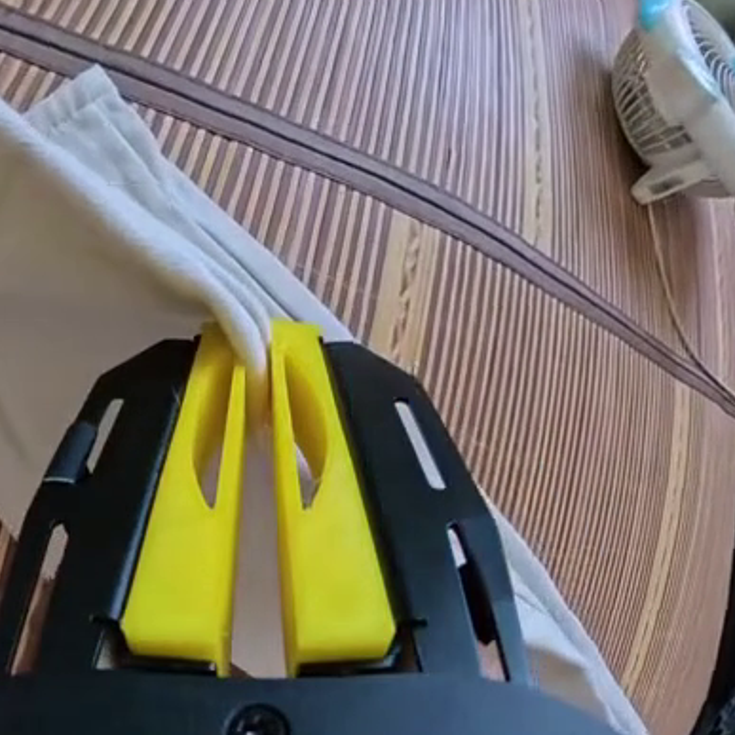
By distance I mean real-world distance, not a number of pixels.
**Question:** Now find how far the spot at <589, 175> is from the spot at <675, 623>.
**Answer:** 55.0 cm

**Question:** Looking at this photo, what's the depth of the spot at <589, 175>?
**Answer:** 54.6 cm

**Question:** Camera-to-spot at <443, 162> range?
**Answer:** 40.5 cm

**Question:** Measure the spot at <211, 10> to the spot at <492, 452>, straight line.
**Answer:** 37.5 cm

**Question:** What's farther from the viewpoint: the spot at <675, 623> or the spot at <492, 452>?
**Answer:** the spot at <675, 623>

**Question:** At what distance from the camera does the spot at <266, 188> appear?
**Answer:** 31.2 cm

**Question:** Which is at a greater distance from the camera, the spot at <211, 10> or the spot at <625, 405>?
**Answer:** the spot at <625, 405>

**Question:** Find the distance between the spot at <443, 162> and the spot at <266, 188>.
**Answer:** 16.2 cm

